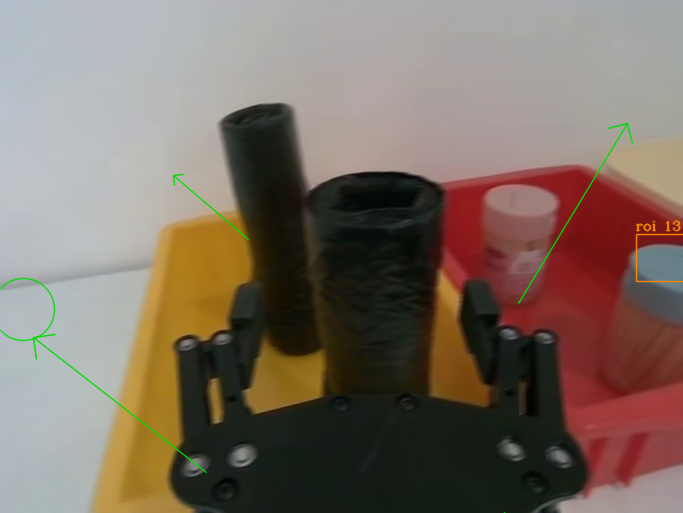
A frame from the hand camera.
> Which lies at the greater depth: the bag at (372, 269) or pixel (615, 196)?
pixel (615, 196)
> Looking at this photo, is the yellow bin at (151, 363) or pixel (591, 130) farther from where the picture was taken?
pixel (591, 130)
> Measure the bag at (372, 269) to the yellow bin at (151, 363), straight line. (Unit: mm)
approximately 145 mm
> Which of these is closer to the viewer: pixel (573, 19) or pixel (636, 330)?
pixel (636, 330)
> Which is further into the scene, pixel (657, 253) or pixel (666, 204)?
pixel (666, 204)
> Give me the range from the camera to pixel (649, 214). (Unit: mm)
approximately 324 mm
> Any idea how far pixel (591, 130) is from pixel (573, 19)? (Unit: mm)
approximately 115 mm
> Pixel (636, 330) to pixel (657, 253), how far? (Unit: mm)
approximately 45 mm
